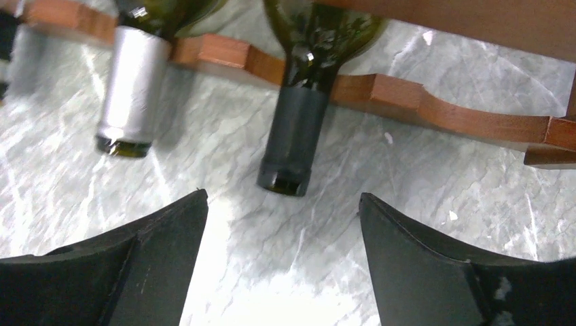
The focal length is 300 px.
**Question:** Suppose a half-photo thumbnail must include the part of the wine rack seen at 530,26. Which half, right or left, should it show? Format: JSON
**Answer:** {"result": "right"}

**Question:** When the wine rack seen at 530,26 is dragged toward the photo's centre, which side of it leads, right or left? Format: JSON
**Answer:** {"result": "left"}

